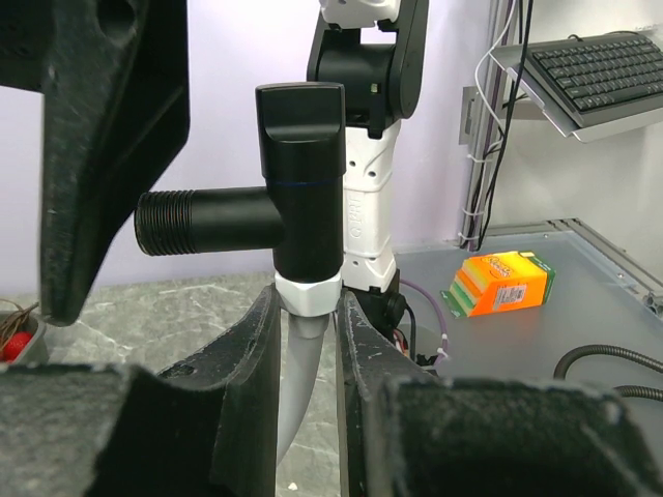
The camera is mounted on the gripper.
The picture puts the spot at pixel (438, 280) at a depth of 73.6 cm.
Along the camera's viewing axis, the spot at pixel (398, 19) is 33.6 cm out.
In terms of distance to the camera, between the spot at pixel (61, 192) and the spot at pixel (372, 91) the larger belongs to the spot at pixel (372, 91).
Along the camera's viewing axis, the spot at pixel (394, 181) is 78.4 cm out.
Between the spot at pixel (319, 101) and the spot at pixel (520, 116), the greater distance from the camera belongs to the spot at pixel (520, 116).
